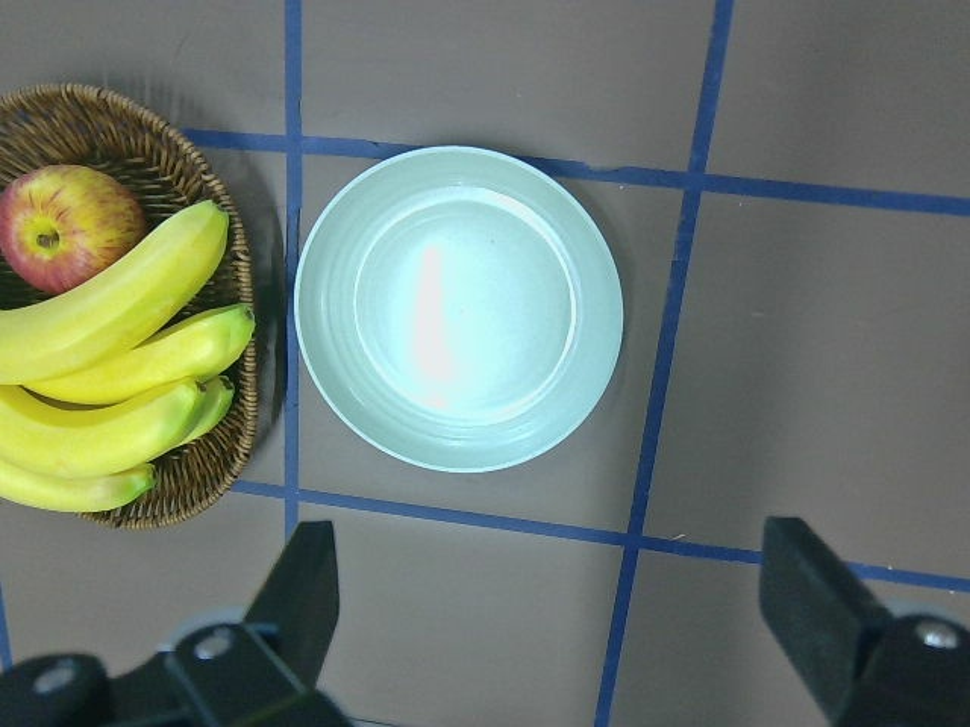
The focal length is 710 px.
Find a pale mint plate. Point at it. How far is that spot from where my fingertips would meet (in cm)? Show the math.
Where the fingertips would meet: pixel (547, 533), depth ≈ 15.9 cm
Pale mint plate: pixel (459, 303), depth ≈ 43.5 cm
Forward = object depth - fingertip depth = 43.5 - 15.9 = 27.6 cm
Right of the fingertips ≈ -3.4 cm
Down from the fingertips ≈ -7.4 cm
Total distance = √(forward² + right² + down²) = √(27.6² + (-3.4)² + (-7.4)²) = 28.8 cm
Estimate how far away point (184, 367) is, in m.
0.40
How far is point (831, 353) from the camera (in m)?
0.43
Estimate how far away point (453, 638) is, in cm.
51.4
